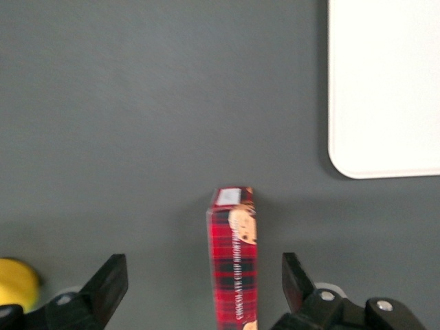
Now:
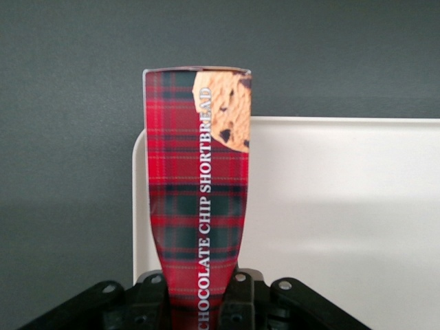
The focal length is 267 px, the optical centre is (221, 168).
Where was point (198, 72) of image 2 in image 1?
moved
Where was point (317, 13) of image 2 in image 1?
out of view
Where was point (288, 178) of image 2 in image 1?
out of view
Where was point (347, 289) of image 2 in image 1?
out of view
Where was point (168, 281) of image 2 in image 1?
on the gripper
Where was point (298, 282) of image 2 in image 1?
on the gripper
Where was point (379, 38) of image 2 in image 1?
out of view
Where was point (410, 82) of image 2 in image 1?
out of view
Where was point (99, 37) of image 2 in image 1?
out of view
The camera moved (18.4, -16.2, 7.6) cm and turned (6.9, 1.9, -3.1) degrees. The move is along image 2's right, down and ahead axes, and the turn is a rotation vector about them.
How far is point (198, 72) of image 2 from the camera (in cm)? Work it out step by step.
Same point in image 1: it moved, so can't triangulate
Depth ≈ 10.0 cm
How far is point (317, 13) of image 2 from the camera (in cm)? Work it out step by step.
Same point in image 1: out of view, so can't triangulate
Depth ≈ 23.0 cm
